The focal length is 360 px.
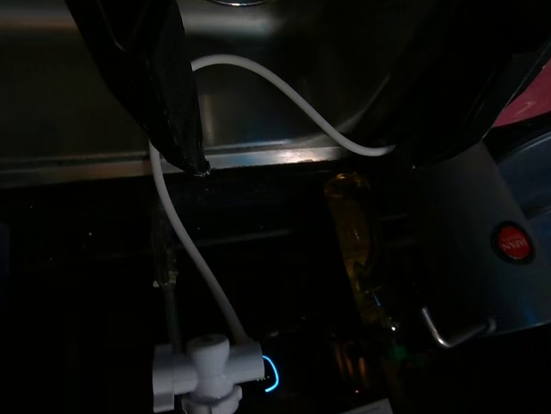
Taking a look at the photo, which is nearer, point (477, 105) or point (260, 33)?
point (477, 105)

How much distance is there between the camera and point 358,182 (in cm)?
52.6

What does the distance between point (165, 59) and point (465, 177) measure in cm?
41.7

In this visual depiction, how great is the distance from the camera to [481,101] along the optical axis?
0.251 feet

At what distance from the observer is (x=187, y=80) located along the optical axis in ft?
0.28

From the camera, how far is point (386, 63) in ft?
1.28

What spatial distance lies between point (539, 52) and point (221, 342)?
265 mm

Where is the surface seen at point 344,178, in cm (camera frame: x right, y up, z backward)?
(10.3, 4.3, -53.5)

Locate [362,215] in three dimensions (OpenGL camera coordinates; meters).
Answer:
(0.125, -0.012, -0.514)

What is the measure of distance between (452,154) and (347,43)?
391mm

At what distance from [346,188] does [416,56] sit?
22.3 cm

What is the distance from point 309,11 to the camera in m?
0.48

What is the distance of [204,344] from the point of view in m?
0.27

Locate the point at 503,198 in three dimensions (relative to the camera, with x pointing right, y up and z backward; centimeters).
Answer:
(25.4, 0.9, -39.1)

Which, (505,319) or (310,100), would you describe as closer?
(505,319)

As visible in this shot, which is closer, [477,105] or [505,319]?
[477,105]

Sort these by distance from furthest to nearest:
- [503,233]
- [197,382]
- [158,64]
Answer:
[503,233] > [197,382] > [158,64]

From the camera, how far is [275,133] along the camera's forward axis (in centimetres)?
45.8

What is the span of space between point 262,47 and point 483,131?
18.11 inches

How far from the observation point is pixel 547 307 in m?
0.34

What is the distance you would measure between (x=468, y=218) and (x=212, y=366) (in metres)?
0.32

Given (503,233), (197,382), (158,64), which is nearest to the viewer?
(158,64)

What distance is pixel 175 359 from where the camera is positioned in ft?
0.92
